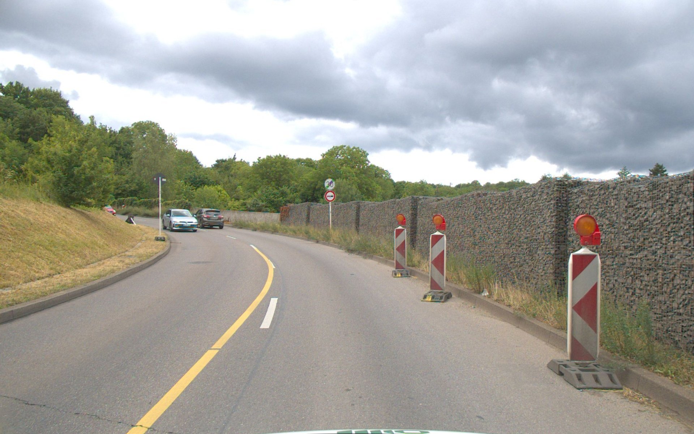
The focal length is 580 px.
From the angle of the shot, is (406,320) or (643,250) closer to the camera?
(643,250)

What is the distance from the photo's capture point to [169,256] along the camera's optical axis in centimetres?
2158

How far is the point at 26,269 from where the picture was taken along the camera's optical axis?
41.8 feet

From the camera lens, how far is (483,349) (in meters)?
6.96

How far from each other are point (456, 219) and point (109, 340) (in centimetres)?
1003

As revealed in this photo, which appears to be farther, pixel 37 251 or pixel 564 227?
pixel 37 251

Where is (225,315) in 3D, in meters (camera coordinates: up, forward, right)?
(-1.52, 9.11, -1.99)

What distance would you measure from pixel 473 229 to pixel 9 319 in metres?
9.62

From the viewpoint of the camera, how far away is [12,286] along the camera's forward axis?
11.3 metres

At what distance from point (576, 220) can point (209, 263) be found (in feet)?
40.7

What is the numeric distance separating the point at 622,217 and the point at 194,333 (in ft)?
19.5

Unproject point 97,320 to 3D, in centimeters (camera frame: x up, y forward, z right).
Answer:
(-150, 859, -376)

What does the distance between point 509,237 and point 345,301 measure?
3628 millimetres

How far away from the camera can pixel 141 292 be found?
11.7m

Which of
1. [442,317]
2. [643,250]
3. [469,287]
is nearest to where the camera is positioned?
[643,250]

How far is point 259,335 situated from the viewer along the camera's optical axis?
7.62 metres

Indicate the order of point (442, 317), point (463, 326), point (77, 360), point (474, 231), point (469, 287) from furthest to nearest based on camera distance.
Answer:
point (474, 231) → point (469, 287) → point (442, 317) → point (463, 326) → point (77, 360)

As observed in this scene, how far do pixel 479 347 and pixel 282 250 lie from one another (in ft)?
59.6

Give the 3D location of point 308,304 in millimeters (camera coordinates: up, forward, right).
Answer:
(-1528, 10271, -769)

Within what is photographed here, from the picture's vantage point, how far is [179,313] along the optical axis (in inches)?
365

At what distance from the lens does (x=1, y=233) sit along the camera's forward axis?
14093 mm

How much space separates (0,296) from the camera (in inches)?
395

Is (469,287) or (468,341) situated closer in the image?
(468,341)
